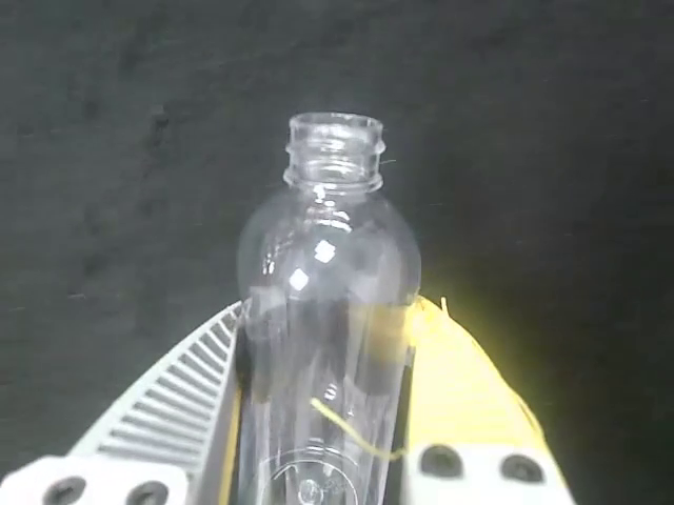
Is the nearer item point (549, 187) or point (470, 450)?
point (470, 450)

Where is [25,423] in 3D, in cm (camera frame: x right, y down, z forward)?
(-11.5, 6.8, 18.4)

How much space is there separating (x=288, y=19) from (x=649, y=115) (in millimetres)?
127

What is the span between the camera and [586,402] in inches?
6.75

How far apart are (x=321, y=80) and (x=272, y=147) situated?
0.029 m

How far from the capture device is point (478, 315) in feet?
0.561

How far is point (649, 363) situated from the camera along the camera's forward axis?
0.169m

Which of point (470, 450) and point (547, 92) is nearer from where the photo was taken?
point (470, 450)

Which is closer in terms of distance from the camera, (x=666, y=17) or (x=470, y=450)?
(x=470, y=450)

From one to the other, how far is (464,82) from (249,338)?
11.5 cm

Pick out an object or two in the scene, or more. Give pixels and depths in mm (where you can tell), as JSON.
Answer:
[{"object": "uncapped clear bottle", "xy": [326, 263]}, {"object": "black table", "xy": [105, 158], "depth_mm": 174}]

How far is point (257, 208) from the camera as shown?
0.172 metres

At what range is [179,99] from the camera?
171mm

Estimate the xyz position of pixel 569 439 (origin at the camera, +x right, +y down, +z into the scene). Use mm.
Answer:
(88, 69, 173)

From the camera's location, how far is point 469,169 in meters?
0.168

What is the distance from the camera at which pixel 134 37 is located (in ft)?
0.560

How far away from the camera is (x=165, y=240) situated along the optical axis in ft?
0.574
